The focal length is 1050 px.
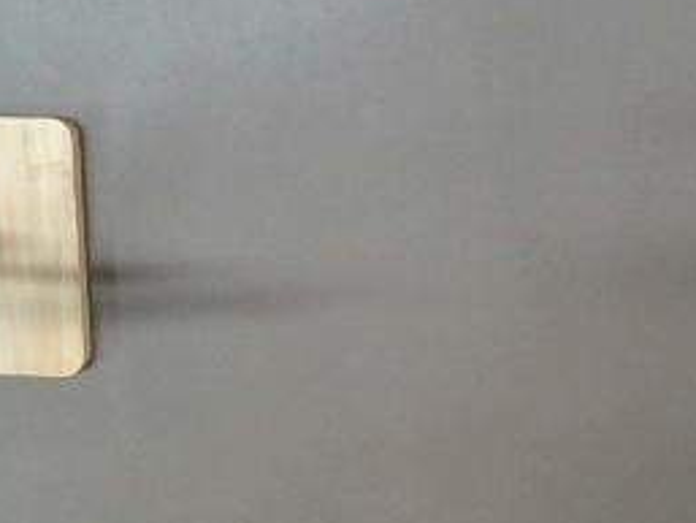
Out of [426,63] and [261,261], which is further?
[261,261]

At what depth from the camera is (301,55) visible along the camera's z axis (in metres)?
0.625

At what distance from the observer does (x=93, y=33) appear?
641 millimetres

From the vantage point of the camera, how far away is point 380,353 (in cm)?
66.0

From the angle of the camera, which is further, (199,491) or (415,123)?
(199,491)

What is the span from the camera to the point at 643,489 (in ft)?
2.151

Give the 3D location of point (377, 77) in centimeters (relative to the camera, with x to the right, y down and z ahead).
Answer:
(1.9, -10.9, 62.1)

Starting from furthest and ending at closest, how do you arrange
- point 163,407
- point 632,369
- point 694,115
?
point 163,407, point 632,369, point 694,115

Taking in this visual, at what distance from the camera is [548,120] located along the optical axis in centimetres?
61.2

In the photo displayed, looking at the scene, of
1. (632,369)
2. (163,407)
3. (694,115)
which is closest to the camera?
(694,115)

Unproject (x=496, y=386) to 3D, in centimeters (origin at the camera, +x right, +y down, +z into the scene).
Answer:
(9.4, 7.8, 65.4)

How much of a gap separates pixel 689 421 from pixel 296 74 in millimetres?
322

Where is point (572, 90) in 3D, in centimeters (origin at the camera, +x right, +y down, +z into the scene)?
(13.3, -10.1, 60.6)

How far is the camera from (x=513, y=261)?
0.634 meters

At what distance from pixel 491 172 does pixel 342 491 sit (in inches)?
9.00

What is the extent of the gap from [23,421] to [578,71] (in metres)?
0.418

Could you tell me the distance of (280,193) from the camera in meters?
0.646

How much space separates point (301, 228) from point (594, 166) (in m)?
0.181

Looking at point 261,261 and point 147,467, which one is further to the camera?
point 147,467

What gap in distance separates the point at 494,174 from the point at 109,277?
24.9 cm

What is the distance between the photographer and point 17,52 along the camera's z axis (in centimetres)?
65.0

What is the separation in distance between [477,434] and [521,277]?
4.17 inches

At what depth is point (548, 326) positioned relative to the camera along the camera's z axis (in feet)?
2.102
